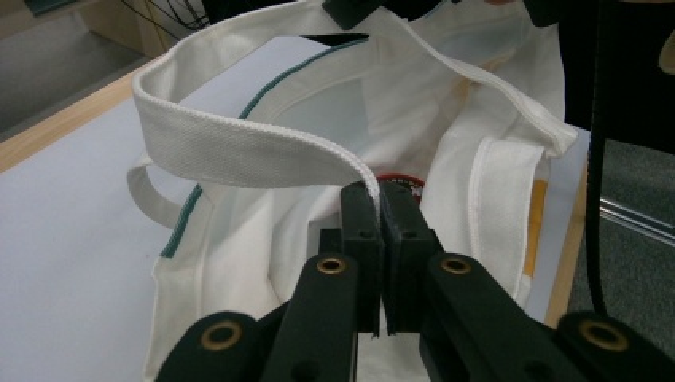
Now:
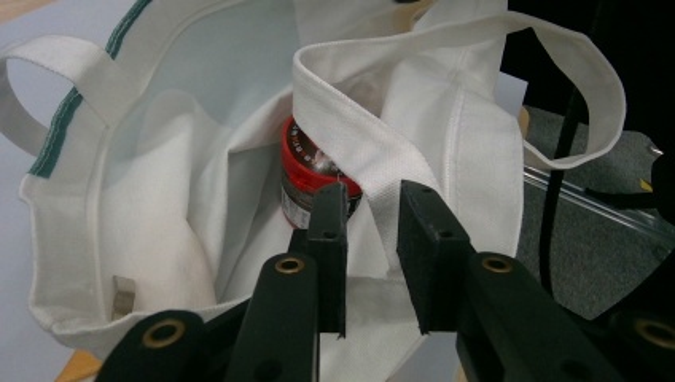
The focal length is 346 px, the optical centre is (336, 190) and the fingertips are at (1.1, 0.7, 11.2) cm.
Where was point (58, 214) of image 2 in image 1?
[174, 285]
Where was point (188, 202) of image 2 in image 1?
[269, 264]
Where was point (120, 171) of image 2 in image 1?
[220, 242]
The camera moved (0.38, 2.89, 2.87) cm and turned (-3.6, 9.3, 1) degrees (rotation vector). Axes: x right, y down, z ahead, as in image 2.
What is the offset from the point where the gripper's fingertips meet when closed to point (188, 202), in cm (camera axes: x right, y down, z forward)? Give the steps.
In image 1: (269, 264)
Lens distortion: small
With the camera's turn undone = (269, 264) rotated by (3.6, -9.3, -1) degrees = (211, 246)
Shift in y = 246 - 202 = 44 px
Pixels from centre = 246 - 190 = 56 px
Depth = (focal length * move down - pixels from centre * move ahead) / shift = (346 * 2.89 - 56 * 2.87) / 44 = (999.94 - 160.72) / 44 = 839.22 / 44 = 19.1 cm
Right of the camera = (x - centre x) * depth / focal length = (188 - 336) * 19.1 / 346 = -8.2 cm
Down from the camera = (y - centre y) * depth / focal length = (202 - 190) * 19.1 / 346 = 0.7 cm
Offset = (right, down, depth) - fingertips = (-8.2, 0.7, 19.1) - (1.1, 0.7, 11.2) = (-9.3, 0.0, 7.9) cm
Between the fingers? no
